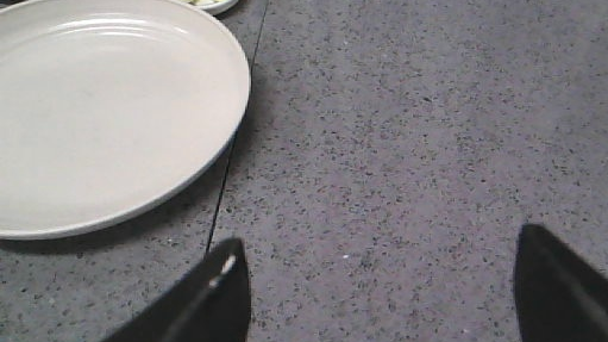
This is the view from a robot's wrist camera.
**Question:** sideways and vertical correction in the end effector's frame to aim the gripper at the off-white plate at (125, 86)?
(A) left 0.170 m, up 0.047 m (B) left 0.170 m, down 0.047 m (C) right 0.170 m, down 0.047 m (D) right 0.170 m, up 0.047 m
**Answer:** B

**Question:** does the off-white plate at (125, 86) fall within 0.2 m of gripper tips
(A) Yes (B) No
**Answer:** B

